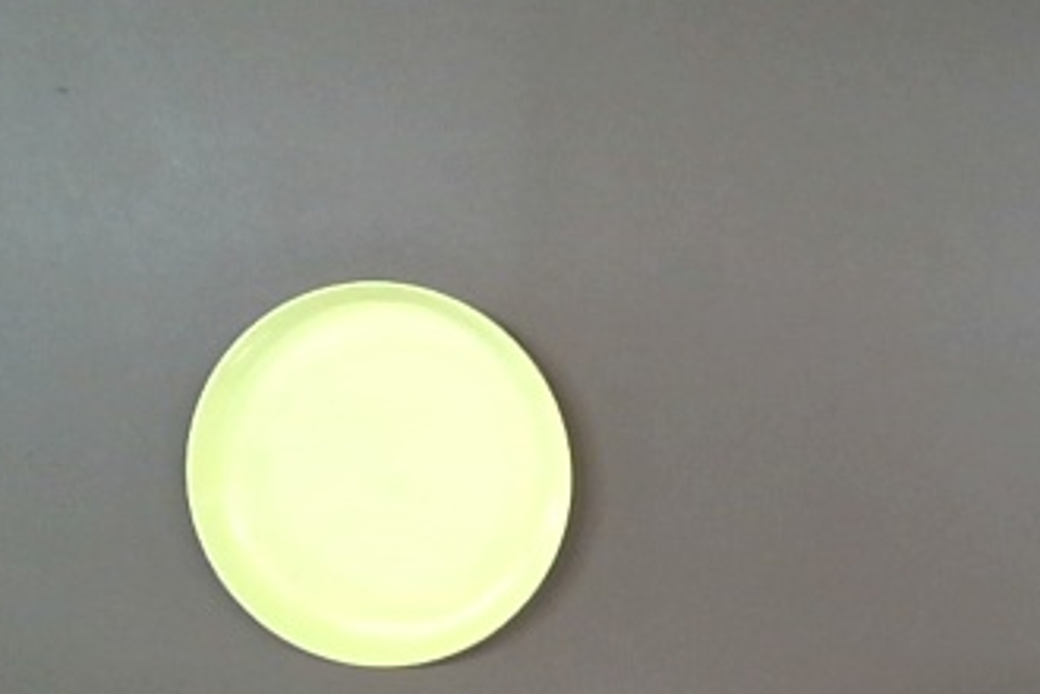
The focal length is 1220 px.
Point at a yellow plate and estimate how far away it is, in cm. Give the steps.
Pixel: (382, 468)
Edges: (187, 473), (572, 473)
Size in pixels = 572 - 187 = 385 px
Real size ≈ 18.8 cm
Distance from the camera = focal length * real size / size in pixels = 1220 * 18.8 / 385 = 59.6 cm
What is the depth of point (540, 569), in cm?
59.5
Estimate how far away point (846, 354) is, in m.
0.594
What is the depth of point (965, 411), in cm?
59.6
